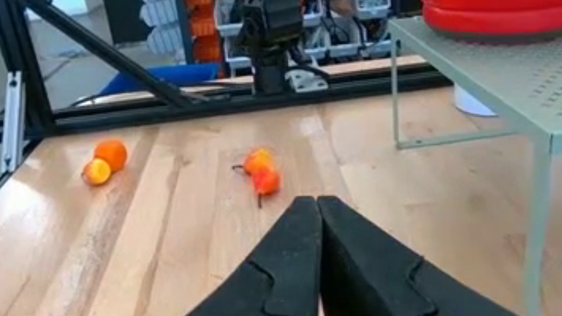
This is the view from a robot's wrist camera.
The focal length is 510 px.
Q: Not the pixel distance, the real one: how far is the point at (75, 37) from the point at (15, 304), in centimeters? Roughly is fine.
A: 42 cm
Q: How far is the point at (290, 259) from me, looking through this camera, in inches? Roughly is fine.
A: 3 in
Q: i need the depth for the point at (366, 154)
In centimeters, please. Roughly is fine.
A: 62 cm
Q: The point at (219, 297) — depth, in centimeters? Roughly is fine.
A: 6 cm
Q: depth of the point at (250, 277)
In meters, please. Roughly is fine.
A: 0.07 m
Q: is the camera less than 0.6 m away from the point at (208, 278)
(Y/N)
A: Y
